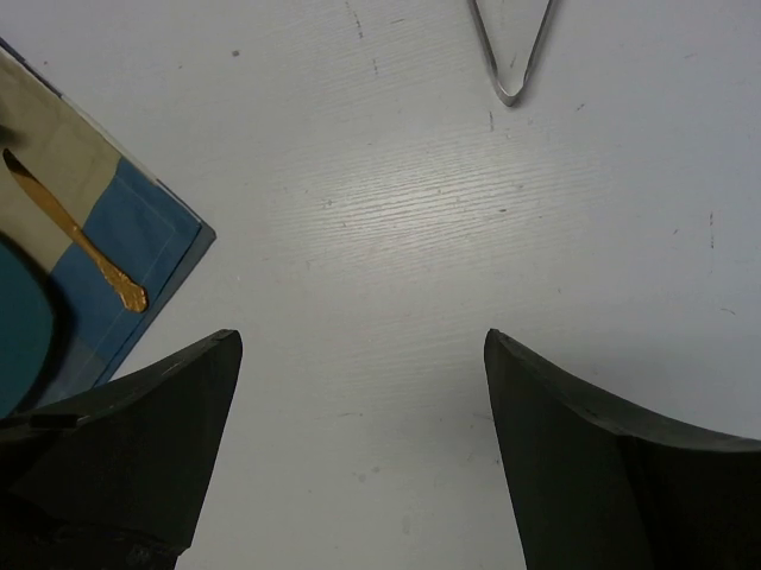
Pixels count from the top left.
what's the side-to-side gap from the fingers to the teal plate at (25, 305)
34 cm to the left
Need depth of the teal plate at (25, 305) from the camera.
45 cm
